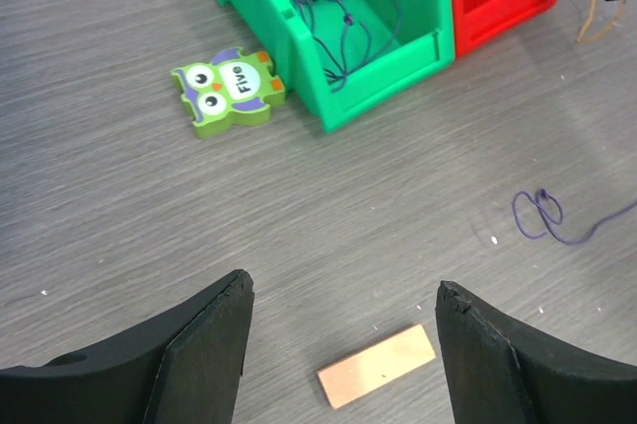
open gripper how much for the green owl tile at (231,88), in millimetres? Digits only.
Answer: 66
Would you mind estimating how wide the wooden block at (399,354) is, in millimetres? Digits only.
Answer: 25
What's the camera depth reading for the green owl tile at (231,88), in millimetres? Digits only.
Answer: 298
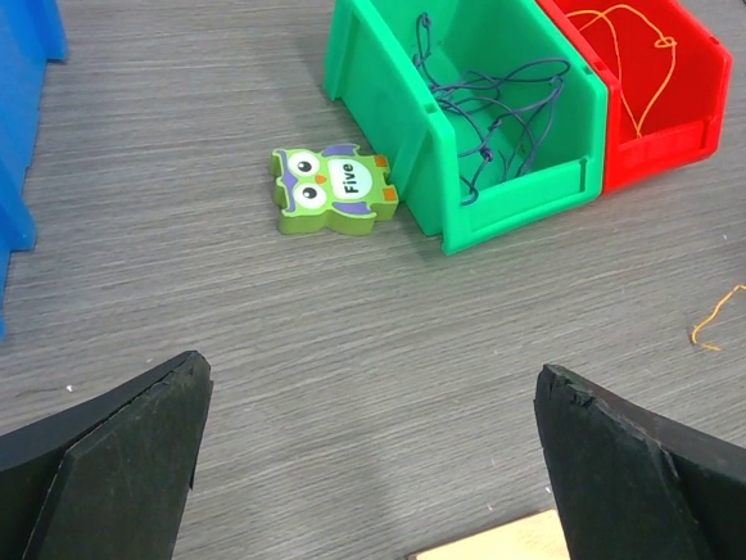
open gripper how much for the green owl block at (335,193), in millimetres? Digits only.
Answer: 69
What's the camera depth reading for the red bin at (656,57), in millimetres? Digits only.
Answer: 413
